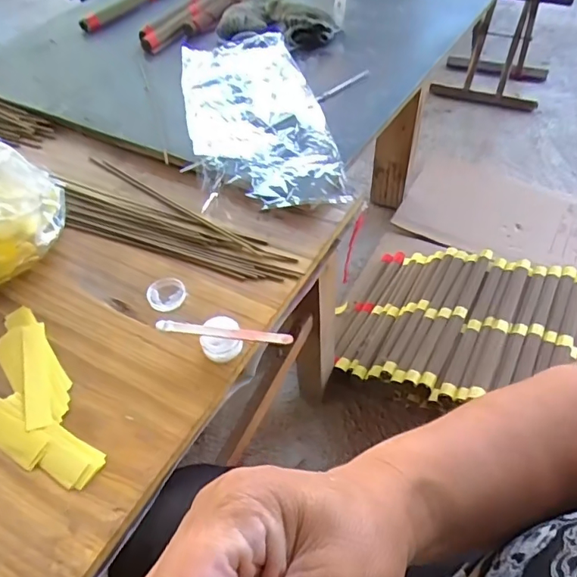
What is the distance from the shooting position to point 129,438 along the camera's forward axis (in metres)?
0.415

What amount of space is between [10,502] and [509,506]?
0.353 m

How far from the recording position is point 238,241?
0.556 meters

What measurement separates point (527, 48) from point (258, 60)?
3.602 feet

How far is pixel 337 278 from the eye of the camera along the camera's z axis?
103.7 cm

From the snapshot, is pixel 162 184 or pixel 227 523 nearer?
pixel 227 523

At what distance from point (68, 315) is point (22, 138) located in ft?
1.166

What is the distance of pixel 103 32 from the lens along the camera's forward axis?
931 mm

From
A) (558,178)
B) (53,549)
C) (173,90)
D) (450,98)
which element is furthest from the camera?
(450,98)

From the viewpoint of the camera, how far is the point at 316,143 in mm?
628

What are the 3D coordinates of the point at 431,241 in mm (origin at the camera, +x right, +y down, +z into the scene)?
(311, -103, 1123)

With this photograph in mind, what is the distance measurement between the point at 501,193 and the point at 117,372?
1027 millimetres

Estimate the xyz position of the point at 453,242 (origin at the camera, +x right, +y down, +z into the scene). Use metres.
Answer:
(0.364, -0.101, 1.137)

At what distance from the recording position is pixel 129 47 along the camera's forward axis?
88.4 cm

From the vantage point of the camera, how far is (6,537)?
365mm

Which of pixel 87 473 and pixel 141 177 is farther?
pixel 141 177

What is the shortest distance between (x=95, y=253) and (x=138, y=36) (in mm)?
497

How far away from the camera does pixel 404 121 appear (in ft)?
3.494

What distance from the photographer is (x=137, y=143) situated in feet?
2.224

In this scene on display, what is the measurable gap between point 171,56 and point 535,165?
933 millimetres

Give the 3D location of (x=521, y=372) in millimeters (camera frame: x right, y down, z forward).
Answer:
(350, 126, 771)

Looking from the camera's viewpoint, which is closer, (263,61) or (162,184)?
(162,184)

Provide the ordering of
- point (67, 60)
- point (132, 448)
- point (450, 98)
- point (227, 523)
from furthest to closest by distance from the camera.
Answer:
point (450, 98) > point (67, 60) > point (132, 448) > point (227, 523)
